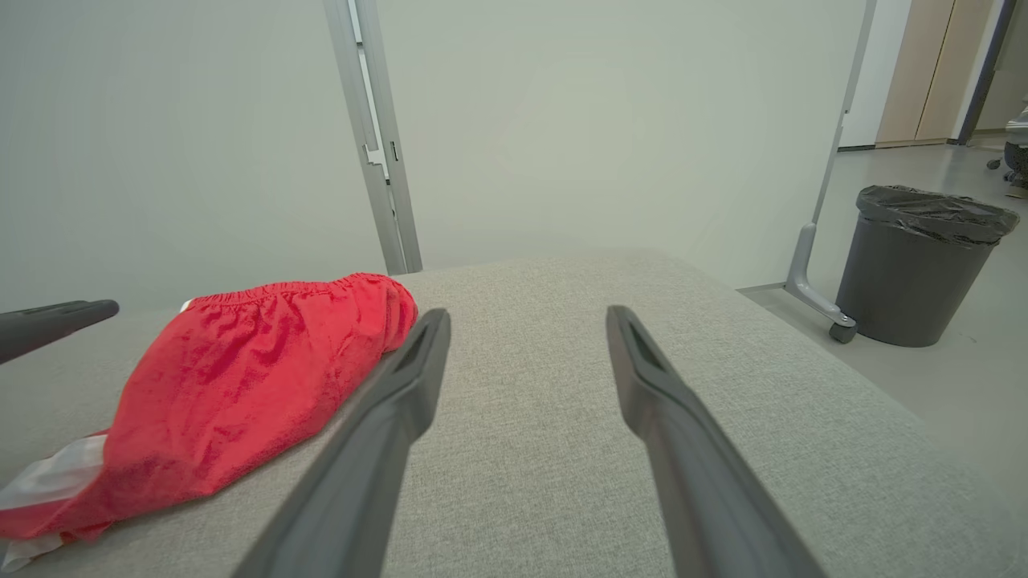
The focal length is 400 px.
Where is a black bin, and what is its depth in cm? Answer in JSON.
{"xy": [923, 266], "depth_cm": 79.4}
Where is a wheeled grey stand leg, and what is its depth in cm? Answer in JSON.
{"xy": [814, 298], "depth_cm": 100.2}
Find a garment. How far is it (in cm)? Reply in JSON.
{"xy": [240, 392], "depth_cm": 26.9}
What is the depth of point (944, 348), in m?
0.899
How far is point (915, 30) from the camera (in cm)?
252.2
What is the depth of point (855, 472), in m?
0.235
